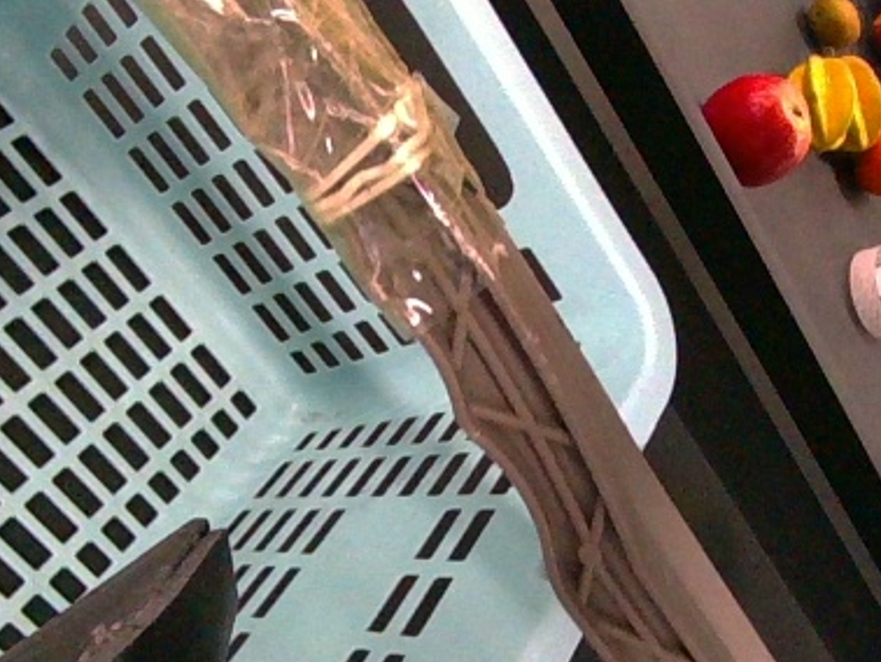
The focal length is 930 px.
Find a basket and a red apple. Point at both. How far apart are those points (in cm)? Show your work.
Basket: at (68, 329), depth ~ 38.1 cm
Red apple: at (758, 113), depth ~ 80.0 cm
Gap in the image plane ~ 44.7 cm
Depth gap = 80.0 - 38.1 = 41.9 cm
Straight-line distance = sqrt(gap in the image plane**2 + depth gap**2) = sqrt(44.7**2 + 41.9**2) = 61.3 cm
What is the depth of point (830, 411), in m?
0.805
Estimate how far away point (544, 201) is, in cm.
33.7
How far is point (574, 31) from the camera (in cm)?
68.0
